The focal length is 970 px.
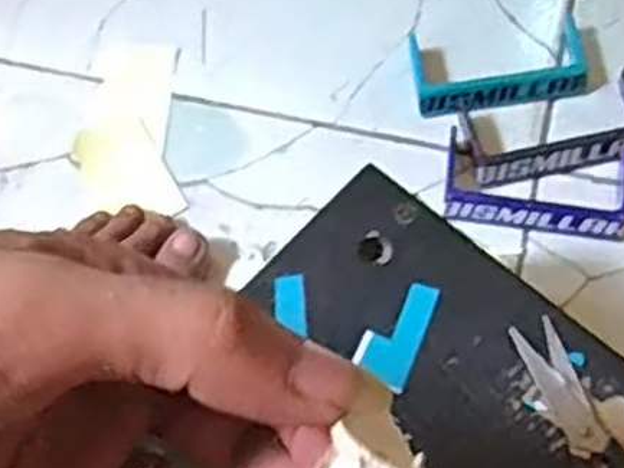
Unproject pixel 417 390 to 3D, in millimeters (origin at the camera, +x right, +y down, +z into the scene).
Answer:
(43, 64, 397)

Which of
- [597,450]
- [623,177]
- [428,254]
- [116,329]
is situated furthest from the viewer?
[623,177]

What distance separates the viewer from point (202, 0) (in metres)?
0.653

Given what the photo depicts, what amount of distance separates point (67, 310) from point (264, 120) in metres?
0.438

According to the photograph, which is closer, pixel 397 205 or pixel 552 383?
pixel 552 383

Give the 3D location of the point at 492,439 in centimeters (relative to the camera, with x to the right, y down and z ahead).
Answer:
(7.2, 8.2, 38.4)

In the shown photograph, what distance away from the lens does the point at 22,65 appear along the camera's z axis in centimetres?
65.1

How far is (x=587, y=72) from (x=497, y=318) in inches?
9.75

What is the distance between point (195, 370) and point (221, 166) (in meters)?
0.422

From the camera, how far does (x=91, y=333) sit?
0.180m

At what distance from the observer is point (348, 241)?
0.426 m

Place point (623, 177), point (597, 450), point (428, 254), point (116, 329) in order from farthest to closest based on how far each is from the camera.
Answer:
point (623, 177)
point (428, 254)
point (597, 450)
point (116, 329)

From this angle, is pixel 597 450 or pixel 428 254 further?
pixel 428 254

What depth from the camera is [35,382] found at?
182mm

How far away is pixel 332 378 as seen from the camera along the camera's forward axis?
0.622ft

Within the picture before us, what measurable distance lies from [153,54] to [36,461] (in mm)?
442

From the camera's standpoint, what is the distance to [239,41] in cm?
63.7

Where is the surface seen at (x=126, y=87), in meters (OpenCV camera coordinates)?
(-0.118, -0.094, 0.631)

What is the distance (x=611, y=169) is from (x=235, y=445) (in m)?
0.400

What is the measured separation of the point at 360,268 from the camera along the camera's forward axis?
0.420m

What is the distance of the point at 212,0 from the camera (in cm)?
65.2

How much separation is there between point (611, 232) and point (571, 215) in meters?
0.025

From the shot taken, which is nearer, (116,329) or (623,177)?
(116,329)
